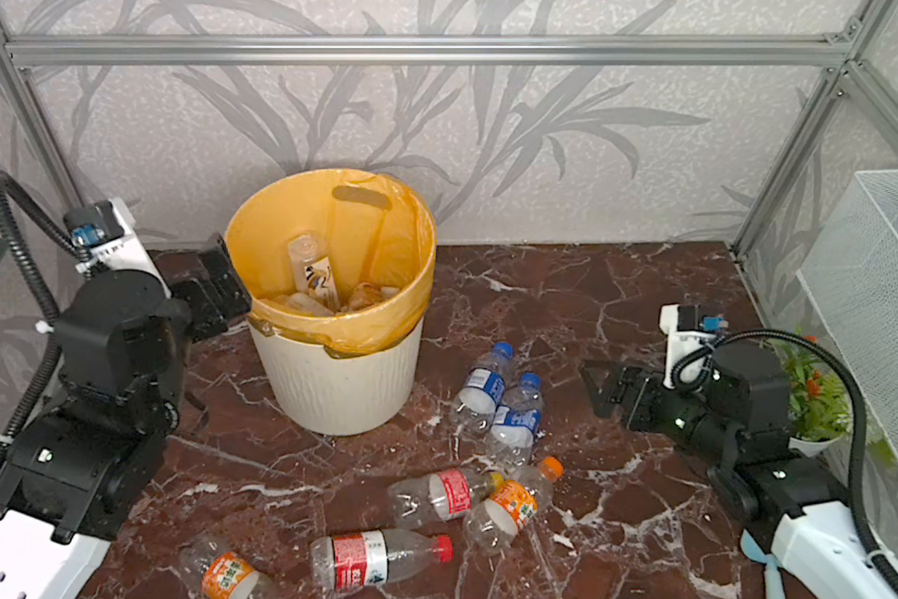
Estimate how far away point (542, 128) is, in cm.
109.2
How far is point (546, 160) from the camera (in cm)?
113.8
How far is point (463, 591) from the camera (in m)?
0.850
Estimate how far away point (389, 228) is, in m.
0.941
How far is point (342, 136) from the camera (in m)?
1.098
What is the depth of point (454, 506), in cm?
87.6
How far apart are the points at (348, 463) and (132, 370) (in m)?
0.545
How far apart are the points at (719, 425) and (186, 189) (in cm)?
91.3
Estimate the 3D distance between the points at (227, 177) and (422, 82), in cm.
37.3
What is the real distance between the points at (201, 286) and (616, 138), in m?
0.802
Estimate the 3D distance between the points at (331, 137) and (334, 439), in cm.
48.2
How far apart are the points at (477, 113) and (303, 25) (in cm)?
29.6
